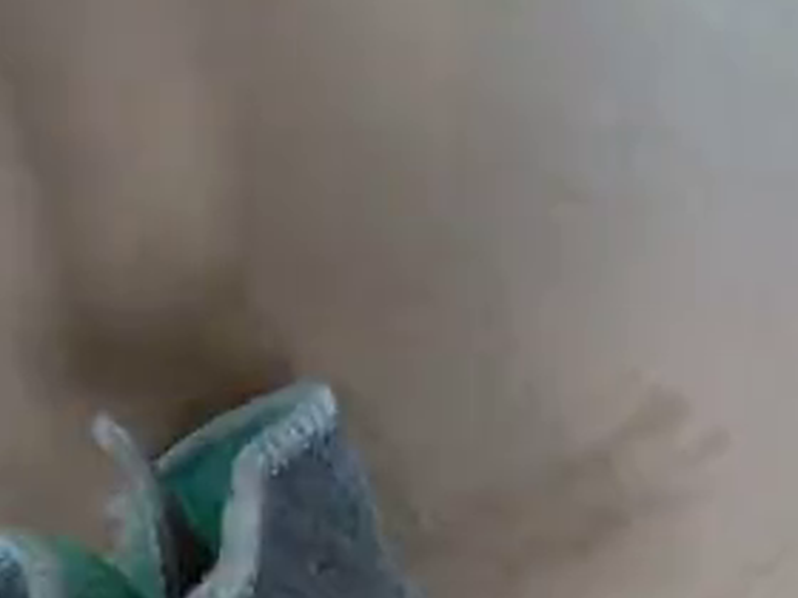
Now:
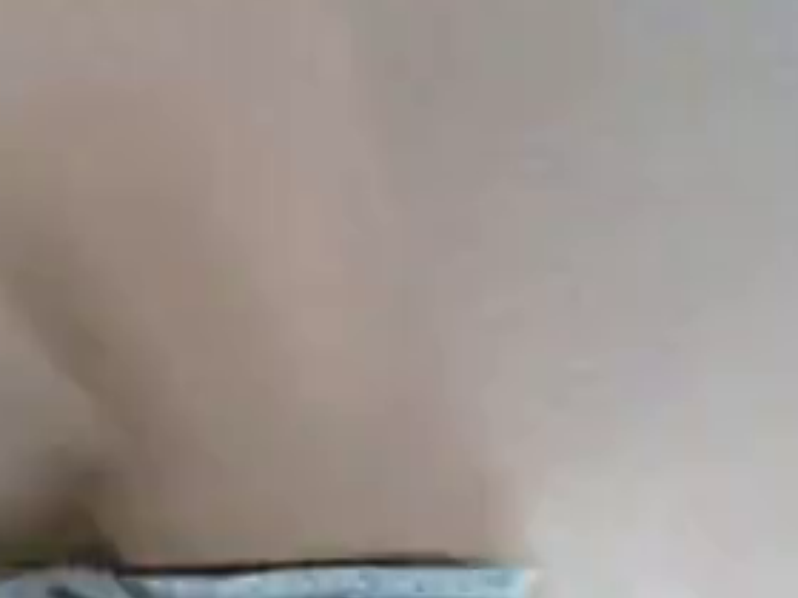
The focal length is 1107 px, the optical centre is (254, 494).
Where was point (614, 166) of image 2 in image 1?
out of view
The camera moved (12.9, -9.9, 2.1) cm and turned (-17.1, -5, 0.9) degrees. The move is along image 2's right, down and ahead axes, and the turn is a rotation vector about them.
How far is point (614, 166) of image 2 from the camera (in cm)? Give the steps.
Same point in image 1: out of view, so can't triangulate
Depth by eye ≈ 10.7 cm
